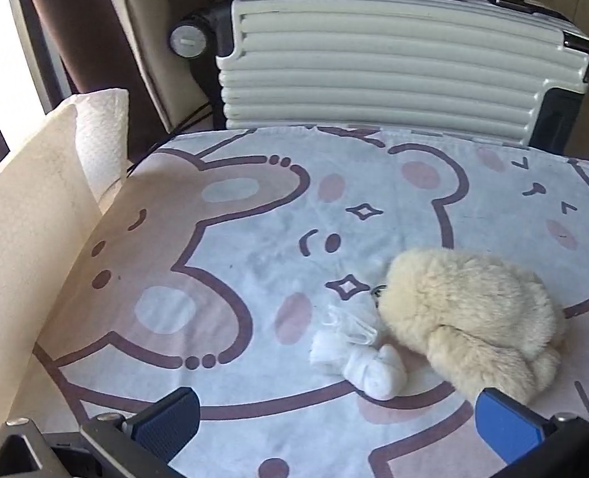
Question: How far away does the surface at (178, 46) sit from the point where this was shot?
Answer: Somewhere near 18.9 in.

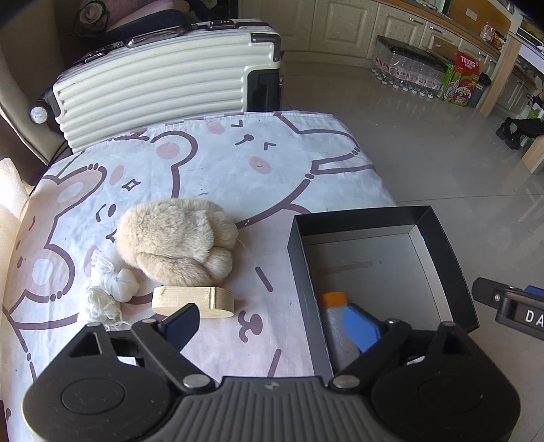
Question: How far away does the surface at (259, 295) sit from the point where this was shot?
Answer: Somewhere near 11.6 in.

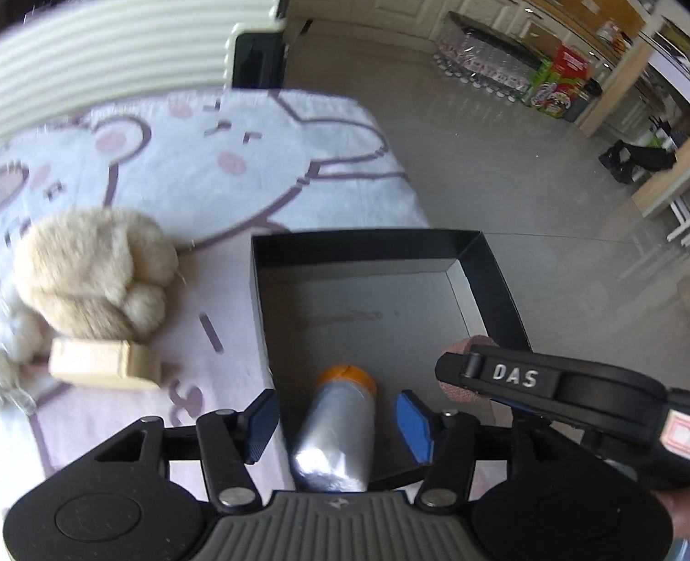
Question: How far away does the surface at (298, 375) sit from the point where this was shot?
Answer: Somewhere near 9.8 in.

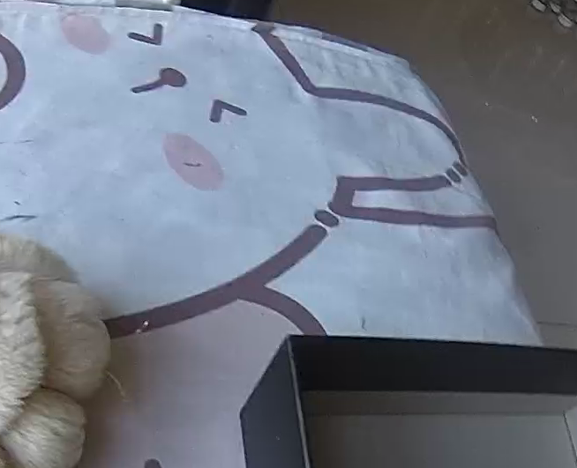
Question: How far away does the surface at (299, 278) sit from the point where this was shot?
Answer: Somewhere near 13.6 in.

